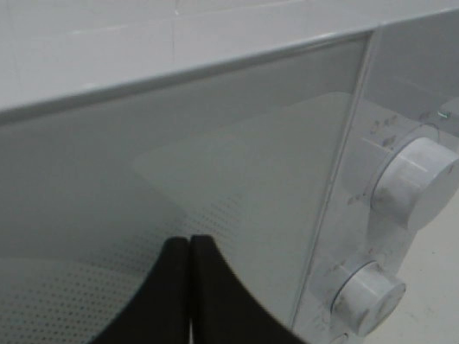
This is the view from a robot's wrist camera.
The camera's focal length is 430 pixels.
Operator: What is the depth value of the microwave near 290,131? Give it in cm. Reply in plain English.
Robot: Relative to the camera, the microwave near 290,131 sits at a depth of 14 centimetres.
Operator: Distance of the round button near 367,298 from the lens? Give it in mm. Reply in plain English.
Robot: In camera coordinates, the round button near 367,298 has a depth of 229 millimetres.
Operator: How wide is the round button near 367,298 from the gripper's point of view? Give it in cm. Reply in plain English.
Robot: The true width of the round button near 367,298 is 4 centimetres.
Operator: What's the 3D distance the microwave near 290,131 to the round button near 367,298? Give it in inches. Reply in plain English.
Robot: The actual distance between the microwave near 290,131 and the round button near 367,298 is close to 5 inches.
